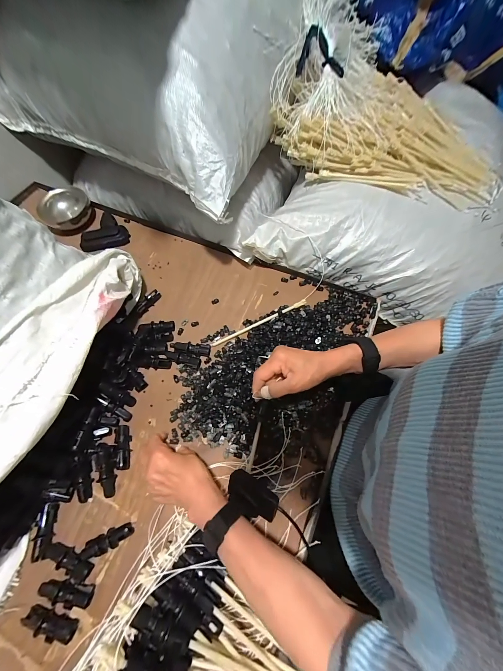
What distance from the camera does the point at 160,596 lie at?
0.280 metres

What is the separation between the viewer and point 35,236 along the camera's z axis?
0.371m

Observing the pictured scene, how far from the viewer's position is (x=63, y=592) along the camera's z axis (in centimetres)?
33.4

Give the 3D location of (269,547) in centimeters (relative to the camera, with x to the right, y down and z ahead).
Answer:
(2.0, 23.4, 28.2)

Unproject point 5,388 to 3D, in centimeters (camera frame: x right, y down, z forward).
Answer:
(-29.1, 6.3, 30.1)

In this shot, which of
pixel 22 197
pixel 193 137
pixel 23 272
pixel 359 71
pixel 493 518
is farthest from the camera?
pixel 22 197

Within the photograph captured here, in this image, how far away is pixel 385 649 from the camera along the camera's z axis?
0.635 feet

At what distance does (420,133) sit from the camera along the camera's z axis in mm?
506

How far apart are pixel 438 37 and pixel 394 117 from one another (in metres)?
0.309

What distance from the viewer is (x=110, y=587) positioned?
1.143 feet

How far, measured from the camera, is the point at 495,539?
149mm

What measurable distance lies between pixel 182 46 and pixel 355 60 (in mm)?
387

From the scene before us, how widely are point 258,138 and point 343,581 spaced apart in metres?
0.791

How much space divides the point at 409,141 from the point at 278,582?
0.741m

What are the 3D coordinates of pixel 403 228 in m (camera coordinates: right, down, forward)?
(0.299, -0.211, 0.503)

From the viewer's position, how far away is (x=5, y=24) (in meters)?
0.417

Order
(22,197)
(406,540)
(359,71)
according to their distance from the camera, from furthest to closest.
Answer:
(22,197) > (359,71) > (406,540)

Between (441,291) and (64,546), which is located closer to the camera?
(64,546)

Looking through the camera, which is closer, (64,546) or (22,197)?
(64,546)

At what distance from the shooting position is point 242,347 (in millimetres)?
486

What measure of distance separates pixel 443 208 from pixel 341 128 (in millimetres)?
260

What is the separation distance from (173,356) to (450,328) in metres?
0.435

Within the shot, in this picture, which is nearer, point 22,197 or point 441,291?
point 441,291
